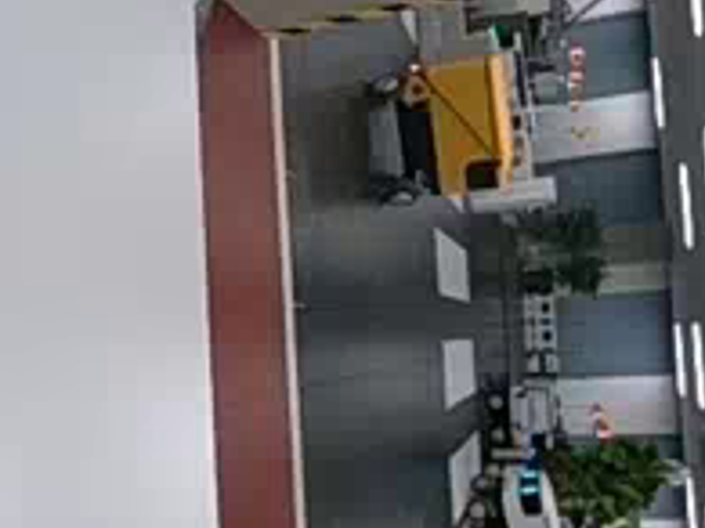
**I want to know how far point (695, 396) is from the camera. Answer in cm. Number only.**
1245

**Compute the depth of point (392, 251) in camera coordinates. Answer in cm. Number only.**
507

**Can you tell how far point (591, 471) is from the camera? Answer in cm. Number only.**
873

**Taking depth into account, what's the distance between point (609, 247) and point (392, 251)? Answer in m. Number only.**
10.84

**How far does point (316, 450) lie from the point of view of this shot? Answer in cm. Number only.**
326

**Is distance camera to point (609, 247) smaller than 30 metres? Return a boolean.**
True

